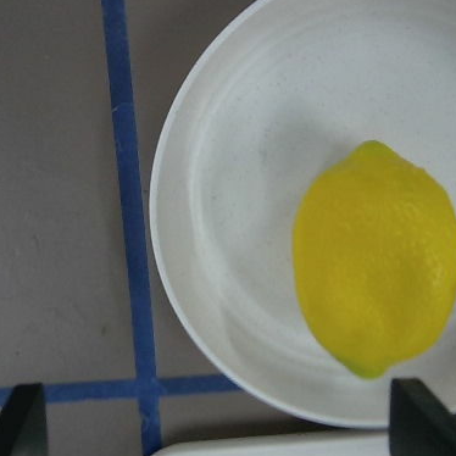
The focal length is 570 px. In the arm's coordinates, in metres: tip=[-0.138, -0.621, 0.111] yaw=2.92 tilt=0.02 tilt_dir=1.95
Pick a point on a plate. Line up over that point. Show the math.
Plate: at (422, 53)
Going straight down, the gripper lands at: (197, 296)
Offset right in the image ~ 0.099 m
Offset up in the image ~ 0.103 m
Image right, in the arm's axes = (cos(yaw), sin(yaw)) = (cos(2.92), sin(2.92)) = (-0.976, 0.220)
Image up, in the arm's axes = (-sin(yaw), cos(yaw)) = (-0.220, -0.976)
Move = offset right * image right + offset up * image up = 0.099 * (-0.976, 0.220) + 0.103 * (-0.220, -0.976) = (-0.119, -0.079) m
Goal = tip + move = (-0.138, -0.621) + (-0.119, -0.079) = (-0.257, -0.700) m
Length of the move = sqrt((-0.119)**2 + (-0.079)**2) = 0.143 m
Lined up already (within 0.02 m)? 0.143 >= 0.02, so no
